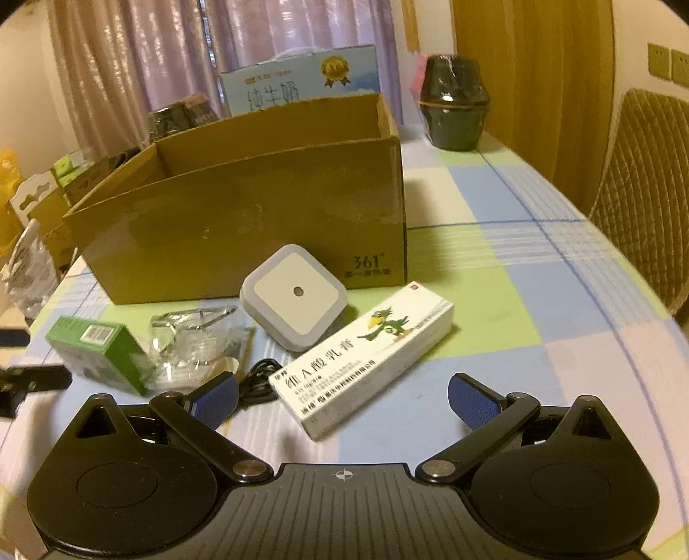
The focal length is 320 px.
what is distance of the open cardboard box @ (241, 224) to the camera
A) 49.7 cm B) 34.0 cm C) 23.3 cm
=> C
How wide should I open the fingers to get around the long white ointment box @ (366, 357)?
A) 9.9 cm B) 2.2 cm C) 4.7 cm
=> C
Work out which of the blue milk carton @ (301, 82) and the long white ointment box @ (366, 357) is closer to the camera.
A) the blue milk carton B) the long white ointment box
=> B
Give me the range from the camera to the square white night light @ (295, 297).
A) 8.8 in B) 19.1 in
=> A
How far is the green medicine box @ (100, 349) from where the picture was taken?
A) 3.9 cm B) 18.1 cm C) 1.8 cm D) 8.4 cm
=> B
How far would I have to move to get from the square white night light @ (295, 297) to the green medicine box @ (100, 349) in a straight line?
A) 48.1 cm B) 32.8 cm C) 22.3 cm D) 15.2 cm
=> D
